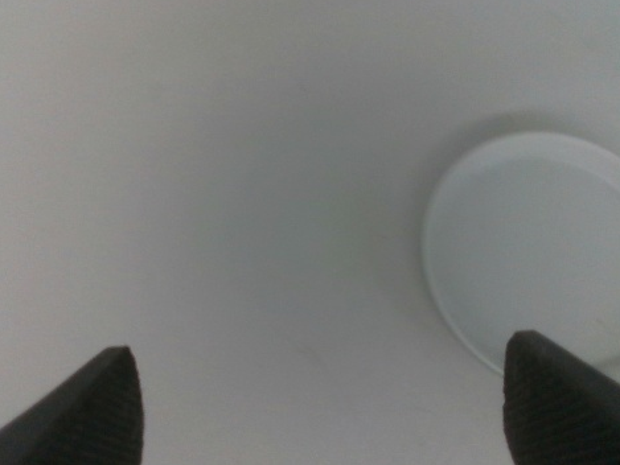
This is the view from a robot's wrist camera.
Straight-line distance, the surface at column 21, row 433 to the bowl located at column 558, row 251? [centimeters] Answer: 43.7 centimeters
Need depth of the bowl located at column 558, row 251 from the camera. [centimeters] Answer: 45.7 centimeters
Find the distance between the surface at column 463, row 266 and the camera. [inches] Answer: 17.7 inches
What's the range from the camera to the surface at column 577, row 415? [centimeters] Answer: 9.2 centimeters
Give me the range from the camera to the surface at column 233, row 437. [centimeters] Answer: 38.8 centimeters
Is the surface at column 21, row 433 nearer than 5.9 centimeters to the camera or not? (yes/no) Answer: no
